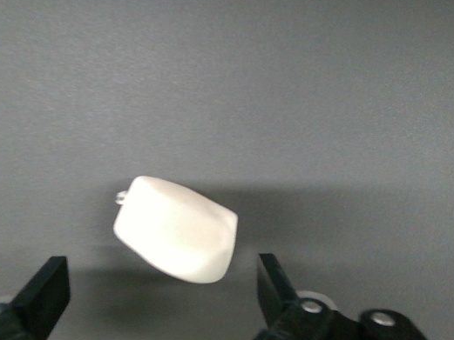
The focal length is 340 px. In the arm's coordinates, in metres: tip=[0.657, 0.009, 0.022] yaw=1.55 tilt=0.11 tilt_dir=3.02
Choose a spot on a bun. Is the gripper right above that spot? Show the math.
Bun: at (176, 230)
Going straight down, the gripper lands at: (164, 278)
Offset right in the picture ≈ 0.006 m
Offset up in the picture ≈ 0.023 m
Picture right, in the arm's axes = (cos(yaw), sin(yaw)) = (cos(1.55), sin(1.55)) = (0.021, 1.000)
Picture up, in the arm's axes = (-sin(yaw), cos(yaw)) = (-1.000, 0.021)
Move = offset right × picture right + offset up × picture up = 0.006 × (0.021, 1.000) + 0.023 × (-1.000, 0.021) = (-0.023, 0.006) m
Goal = tip + move = (0.657, 0.009) + (-0.023, 0.006) = (0.634, 0.015) m
Distance to move = √((-0.023)² + 0.006²) = 0.024 m
Lined up (within 0.02 m)? 0.024 ≥ 0.02, so no
